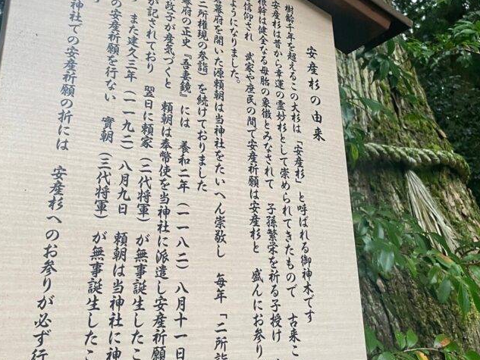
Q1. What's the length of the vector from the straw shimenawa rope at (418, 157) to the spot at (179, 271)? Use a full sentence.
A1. The Euclidean distance from the straw shimenawa rope at (418, 157) to the spot at (179, 271) measures 8 ft.

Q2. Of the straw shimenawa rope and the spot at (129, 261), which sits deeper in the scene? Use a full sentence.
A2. Given the straw shimenawa rope and the spot at (129, 261), the farther one from the lens is the straw shimenawa rope.

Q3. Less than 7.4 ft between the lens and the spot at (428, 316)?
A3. no

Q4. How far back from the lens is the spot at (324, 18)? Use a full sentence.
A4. The spot at (324, 18) is at a depth of 13 ft.

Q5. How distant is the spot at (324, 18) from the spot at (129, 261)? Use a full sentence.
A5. The distance separating the spot at (129, 261) and the spot at (324, 18) is roughly 6 ft.

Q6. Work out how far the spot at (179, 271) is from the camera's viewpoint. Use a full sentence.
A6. The distance between the lens and the spot at (179, 271) is 10 ft.

